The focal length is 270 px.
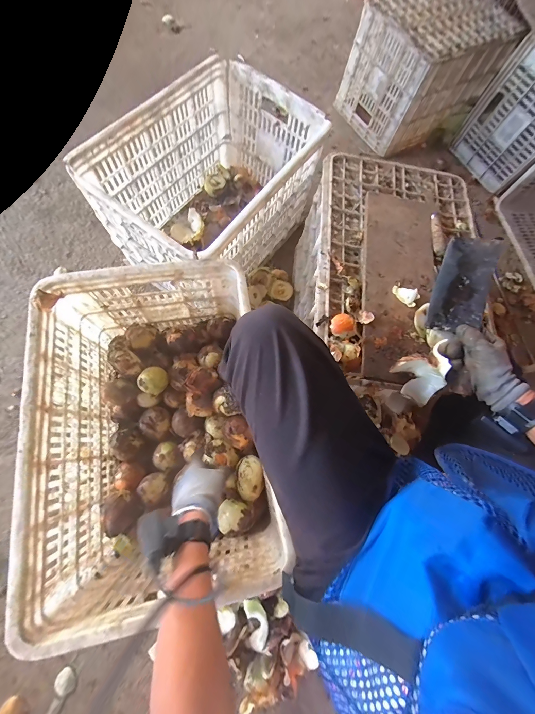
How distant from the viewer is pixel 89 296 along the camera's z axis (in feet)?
1.597

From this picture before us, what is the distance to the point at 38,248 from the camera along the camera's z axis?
73.3 centimetres

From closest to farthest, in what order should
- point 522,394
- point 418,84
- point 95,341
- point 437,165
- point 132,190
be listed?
point 522,394 → point 95,341 → point 132,190 → point 418,84 → point 437,165

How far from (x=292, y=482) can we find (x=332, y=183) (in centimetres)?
56.4

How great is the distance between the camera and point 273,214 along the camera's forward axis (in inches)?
25.24

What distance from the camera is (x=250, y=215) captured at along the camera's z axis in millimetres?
546

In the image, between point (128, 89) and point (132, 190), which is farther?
point (128, 89)

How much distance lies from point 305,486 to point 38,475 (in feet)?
1.212

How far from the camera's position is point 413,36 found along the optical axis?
79.5cm

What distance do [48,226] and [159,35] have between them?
2.839 ft

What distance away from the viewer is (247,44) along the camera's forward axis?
3.278ft

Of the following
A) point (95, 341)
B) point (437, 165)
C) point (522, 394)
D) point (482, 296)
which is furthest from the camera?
point (437, 165)

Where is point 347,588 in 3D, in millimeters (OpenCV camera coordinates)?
(85, 247, 284)

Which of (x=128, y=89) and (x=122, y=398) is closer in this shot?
(x=122, y=398)

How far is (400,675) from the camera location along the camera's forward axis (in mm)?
223

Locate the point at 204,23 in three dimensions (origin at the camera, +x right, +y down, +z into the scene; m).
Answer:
(-0.232, -1.226, 0.981)

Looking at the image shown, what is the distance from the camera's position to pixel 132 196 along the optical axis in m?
0.655

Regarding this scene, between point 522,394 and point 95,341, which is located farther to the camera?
point 95,341

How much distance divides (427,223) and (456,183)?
155 mm

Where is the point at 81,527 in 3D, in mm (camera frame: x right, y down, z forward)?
(-309, 283, 442)

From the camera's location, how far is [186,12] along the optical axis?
0.955 m

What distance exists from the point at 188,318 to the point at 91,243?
0.410 m

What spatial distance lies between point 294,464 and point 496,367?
32.5 cm
